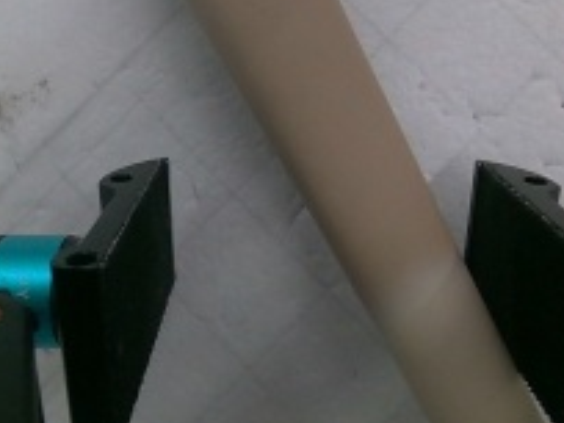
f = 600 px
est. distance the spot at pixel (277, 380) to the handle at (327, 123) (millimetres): 53
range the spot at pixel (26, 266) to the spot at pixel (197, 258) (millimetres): 38
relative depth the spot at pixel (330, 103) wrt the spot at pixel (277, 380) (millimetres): -32
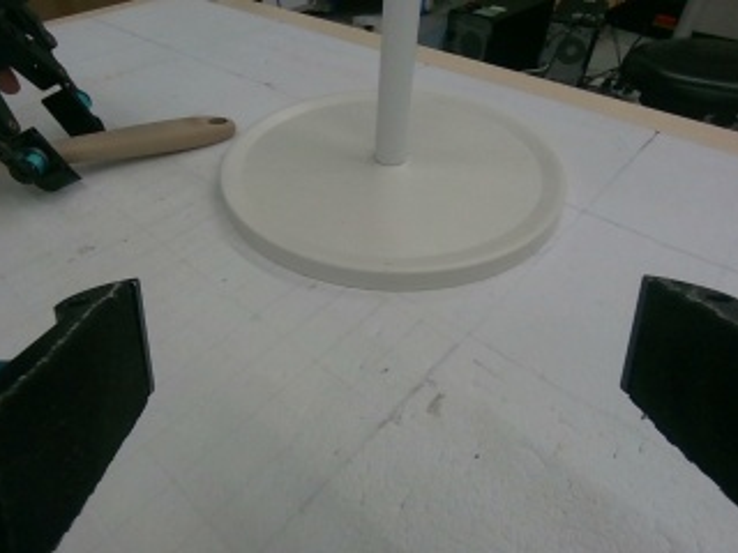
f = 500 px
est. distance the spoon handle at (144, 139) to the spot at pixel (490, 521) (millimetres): 295
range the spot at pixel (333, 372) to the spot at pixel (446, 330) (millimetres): 55
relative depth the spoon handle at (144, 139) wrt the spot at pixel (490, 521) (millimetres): 151
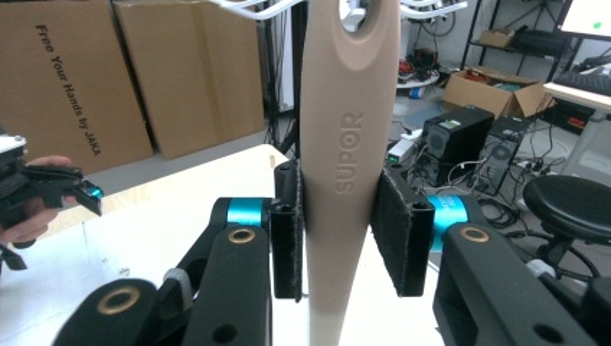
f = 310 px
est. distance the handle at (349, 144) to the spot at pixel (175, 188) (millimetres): 693
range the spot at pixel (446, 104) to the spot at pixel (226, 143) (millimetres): 1799
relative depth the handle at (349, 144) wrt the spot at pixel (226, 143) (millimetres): -2116
